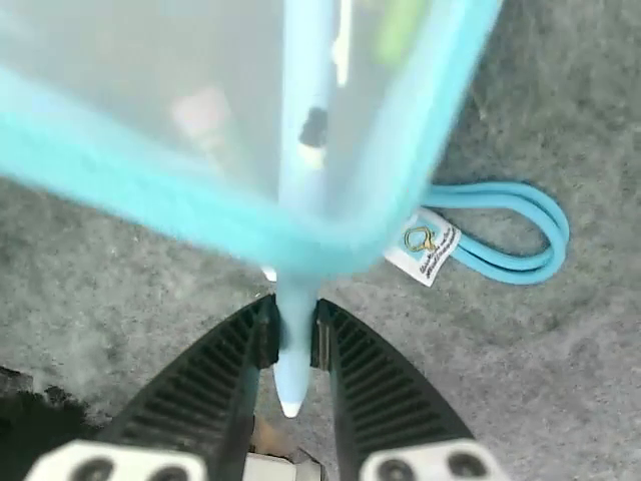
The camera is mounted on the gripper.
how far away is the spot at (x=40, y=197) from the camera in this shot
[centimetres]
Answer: Approximately 20.0 cm
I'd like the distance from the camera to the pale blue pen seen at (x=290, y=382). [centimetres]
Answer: Approximately 13.8 cm
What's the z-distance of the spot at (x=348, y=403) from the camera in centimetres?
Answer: Approximately 9.4 cm
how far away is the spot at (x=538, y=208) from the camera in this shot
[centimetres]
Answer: Approximately 19.5 cm
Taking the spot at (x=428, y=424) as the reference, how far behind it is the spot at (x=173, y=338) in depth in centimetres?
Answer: Approximately 14.9 cm
